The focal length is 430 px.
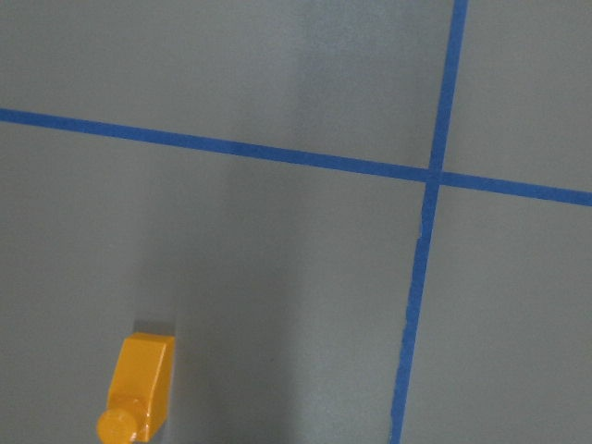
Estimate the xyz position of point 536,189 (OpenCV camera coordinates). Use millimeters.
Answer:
(174, -23, 310)

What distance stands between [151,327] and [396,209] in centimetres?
20.5

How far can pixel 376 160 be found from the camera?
0.316 metres

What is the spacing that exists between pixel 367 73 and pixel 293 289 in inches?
6.65

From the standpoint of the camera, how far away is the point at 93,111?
0.326 meters

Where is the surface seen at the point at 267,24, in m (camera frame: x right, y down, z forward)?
(-0.022, -0.147, 0.319)

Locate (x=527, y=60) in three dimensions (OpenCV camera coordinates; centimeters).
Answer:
(16.8, -11.6, 31.0)

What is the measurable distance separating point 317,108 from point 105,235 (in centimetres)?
18.7

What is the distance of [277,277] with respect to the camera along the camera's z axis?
12.59 inches

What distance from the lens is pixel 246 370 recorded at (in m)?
0.321

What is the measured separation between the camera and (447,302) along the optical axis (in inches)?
12.35

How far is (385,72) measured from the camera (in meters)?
0.315

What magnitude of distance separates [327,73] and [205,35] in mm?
96

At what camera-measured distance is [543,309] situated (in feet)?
1.019

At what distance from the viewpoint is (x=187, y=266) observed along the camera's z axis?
0.323 m

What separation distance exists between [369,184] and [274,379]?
16.2cm

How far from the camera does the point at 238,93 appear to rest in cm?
32.1

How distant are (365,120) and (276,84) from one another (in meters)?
0.072
